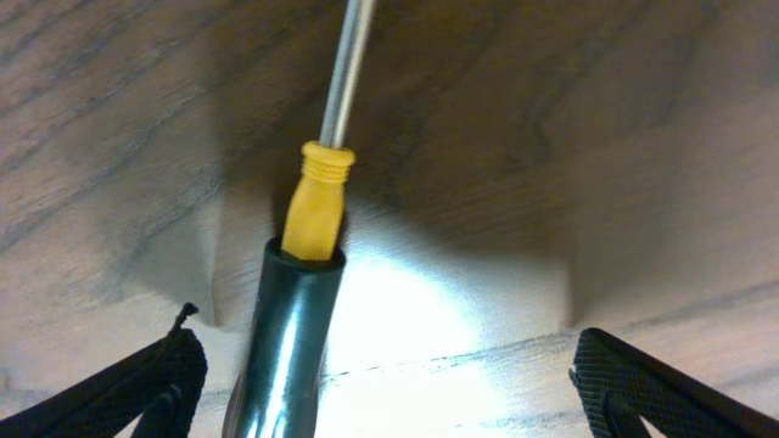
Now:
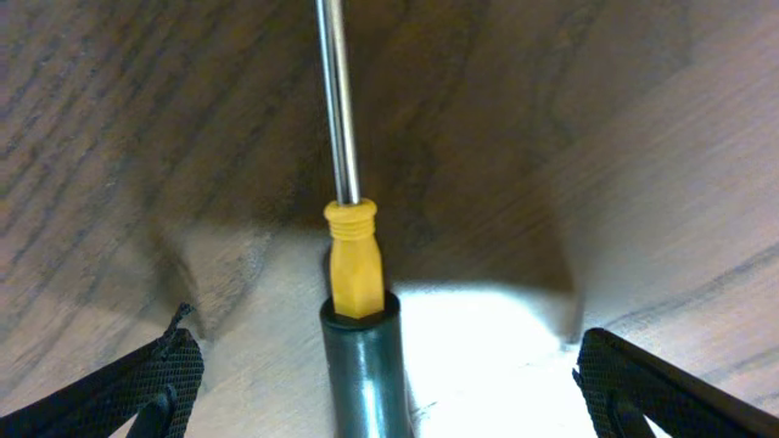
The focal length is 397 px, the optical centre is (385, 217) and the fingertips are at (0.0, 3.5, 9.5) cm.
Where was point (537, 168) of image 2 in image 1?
[511, 174]
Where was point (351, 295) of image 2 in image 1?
[303, 235]
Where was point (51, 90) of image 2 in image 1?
out of view
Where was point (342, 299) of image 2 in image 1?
[293, 237]
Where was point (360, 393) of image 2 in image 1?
[282, 334]
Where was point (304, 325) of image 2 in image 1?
[244, 259]
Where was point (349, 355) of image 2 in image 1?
[284, 293]
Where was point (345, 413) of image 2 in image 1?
[259, 352]
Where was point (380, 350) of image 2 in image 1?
[315, 297]
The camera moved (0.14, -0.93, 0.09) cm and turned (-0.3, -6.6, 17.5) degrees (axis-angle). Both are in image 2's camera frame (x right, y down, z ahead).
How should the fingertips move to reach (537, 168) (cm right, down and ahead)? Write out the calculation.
Same point in image 1: (511, 174)
Lens distortion: small
Without the rotation = (511, 174) rotated by (0.3, 6.6, -17.5) degrees = (543, 125)
Shift in y = 125 - 168 = -43 px
Pixels from centre = 125 - 217 = -92 px
Depth = (focal length * move down - pixels from centre * move ahead) / shift = (397 * (-0.93) - (-92) * 0.09) / (-43) = (-369.21 - (-8.28)) / (-43) = -360.93 / (-43) = 8.4 cm
Right of the camera = (x - centre x) * depth / focal length = (537 - 385) * 8.4 / 397 = 3.2 cm
Down from the camera = (y - centre y) * depth / focal length = (168 - 217) * 8.4 / 397 = -1.0 cm
From the fingertips = (right, down, depth) - fingertips = (3.2, -1.0, 8.4) - (0.0, 3.5, 9.5) = (3.2, -4.5, -1.1) cm
Between the fingers? no
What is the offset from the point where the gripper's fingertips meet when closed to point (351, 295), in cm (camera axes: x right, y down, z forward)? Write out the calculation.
Same point in image 1: (303, 235)
Lens distortion: small
Without the rotation = (303, 235) rotated by (0.3, 6.6, -17.5) degrees = (358, 249)
Shift in y = 249 - 295 = -46 px
Pixels from centre = 249 - 217 = 32 px
Depth = (focal length * move down - pixels from centre * move ahead) / shift = (397 * (-0.93) - 32 * 0.09) / (-46) = (-369.21 - 2.88) / (-46) = -372.09 / (-46) = 8.1 cm
Right of the camera = (x - centre x) * depth / focal length = (351 - 385) * 8.1 / 397 = -0.7 cm
Down from the camera = (y - centre y) * depth / focal length = (295 - 217) * 8.1 / 397 = 1.6 cm
From the fingertips = (right, down, depth) - fingertips = (-0.7, 1.6, 8.1) - (0.0, 3.5, 9.5) = (-0.7, -1.9, -1.4) cm
Between the fingers? no
